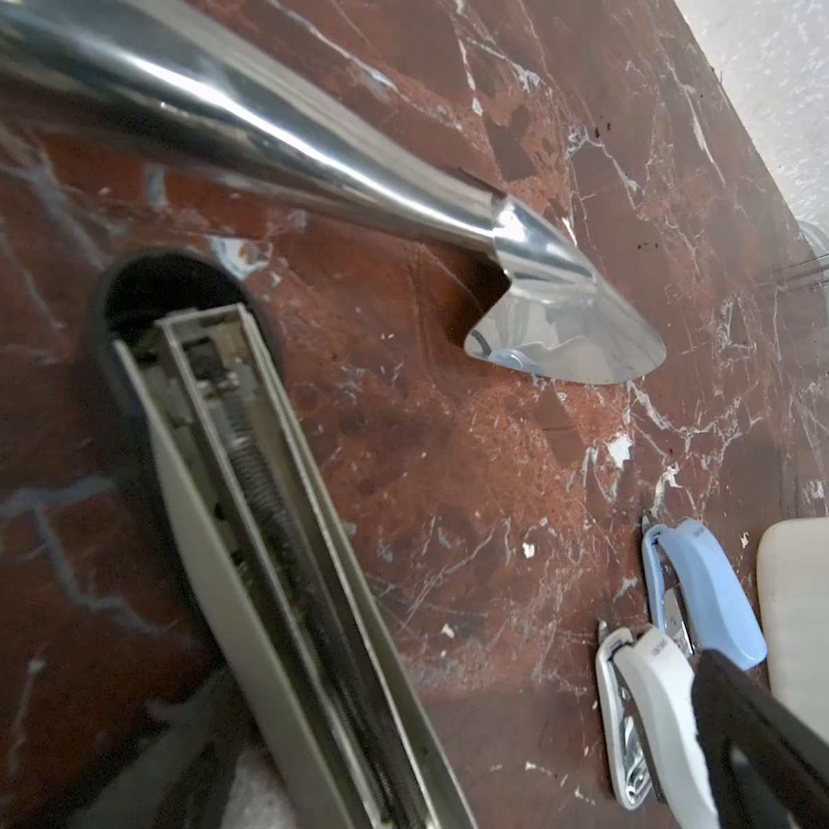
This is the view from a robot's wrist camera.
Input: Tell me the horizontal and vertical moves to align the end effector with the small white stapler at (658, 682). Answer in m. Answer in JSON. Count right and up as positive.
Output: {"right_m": 0.068, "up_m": -0.064}
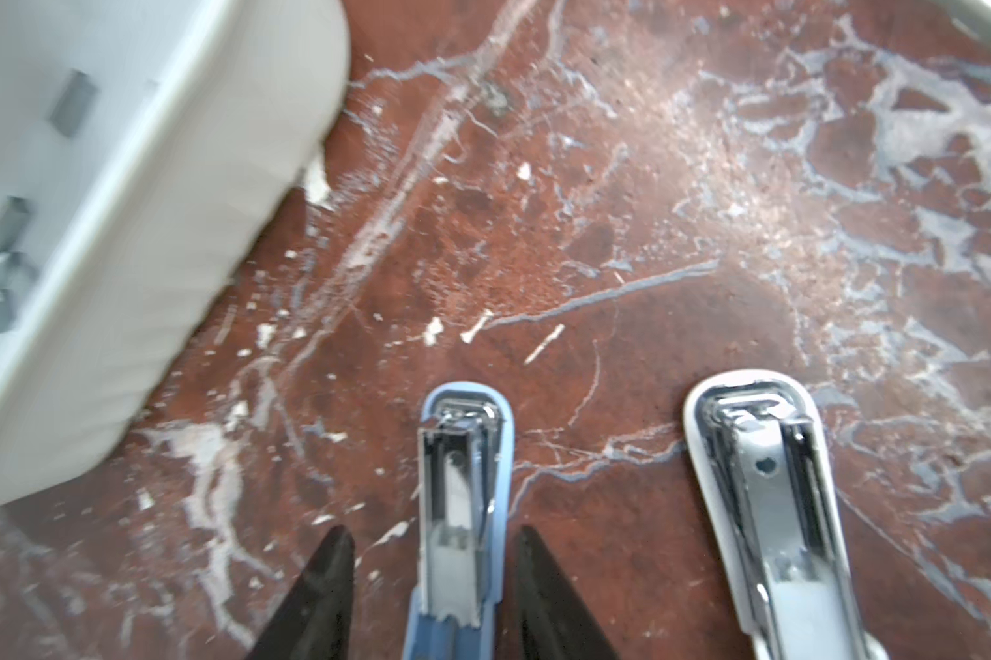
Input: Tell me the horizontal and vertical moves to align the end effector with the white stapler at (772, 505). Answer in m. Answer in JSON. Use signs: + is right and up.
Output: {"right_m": 0.078, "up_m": 0.003}
